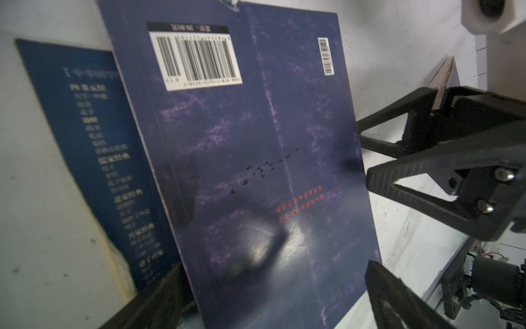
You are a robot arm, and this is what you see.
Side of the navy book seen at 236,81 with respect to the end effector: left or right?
Looks like left.
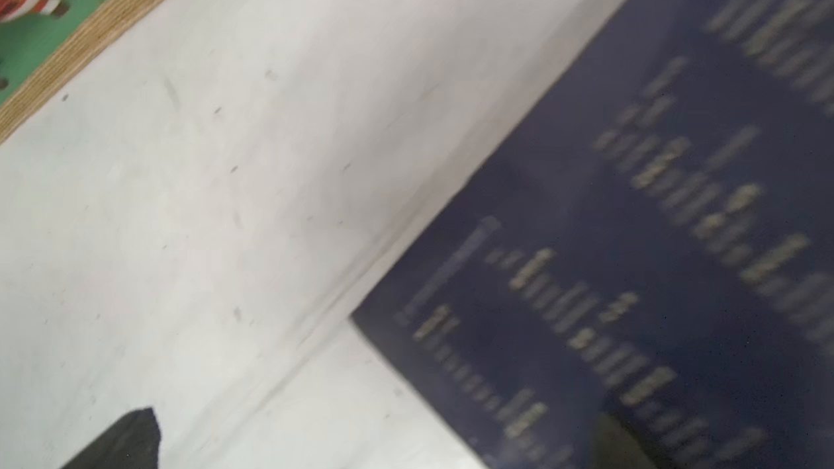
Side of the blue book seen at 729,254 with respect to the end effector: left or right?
Looks like right.
